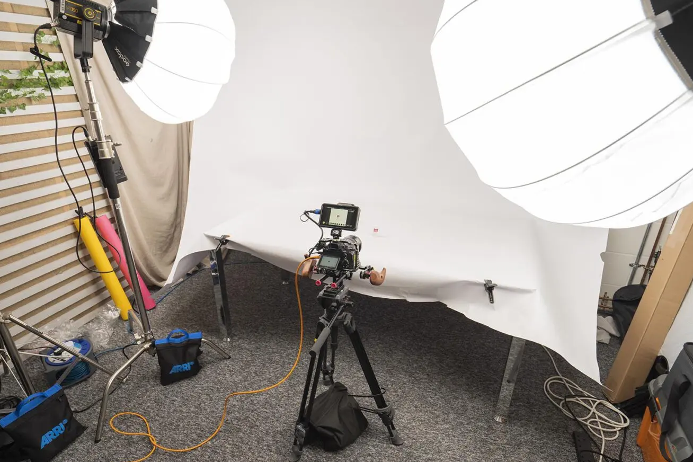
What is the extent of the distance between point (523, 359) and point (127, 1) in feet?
7.93

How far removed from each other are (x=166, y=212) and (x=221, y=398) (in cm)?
155

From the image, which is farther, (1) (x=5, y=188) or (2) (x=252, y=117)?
(2) (x=252, y=117)

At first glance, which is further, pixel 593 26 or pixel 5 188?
pixel 5 188

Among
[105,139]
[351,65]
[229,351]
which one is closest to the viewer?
[105,139]

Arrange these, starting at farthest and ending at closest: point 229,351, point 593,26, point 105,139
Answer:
point 229,351, point 105,139, point 593,26

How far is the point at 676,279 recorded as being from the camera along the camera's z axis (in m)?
1.58

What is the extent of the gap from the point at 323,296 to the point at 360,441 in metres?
0.77

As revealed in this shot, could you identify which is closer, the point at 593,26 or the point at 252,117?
the point at 593,26

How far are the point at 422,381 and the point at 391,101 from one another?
5.60 ft

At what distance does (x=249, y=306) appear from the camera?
248 centimetres

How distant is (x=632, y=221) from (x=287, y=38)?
250 centimetres

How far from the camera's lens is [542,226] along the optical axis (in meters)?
2.11

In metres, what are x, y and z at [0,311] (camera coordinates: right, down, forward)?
(-1.41, 0.33, 1.45)

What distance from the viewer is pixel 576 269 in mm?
1773

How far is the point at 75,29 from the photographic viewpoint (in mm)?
1231

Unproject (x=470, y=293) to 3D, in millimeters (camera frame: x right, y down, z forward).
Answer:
(528, 270, 1609)

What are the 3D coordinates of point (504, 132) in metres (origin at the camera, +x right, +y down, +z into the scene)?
(0.16, -0.10, 0.40)

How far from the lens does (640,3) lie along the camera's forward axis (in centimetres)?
30

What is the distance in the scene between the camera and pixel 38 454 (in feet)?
4.56

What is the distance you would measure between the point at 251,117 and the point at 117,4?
4.43 ft

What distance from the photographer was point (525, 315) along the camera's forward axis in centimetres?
151

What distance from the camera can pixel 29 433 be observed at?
136 centimetres
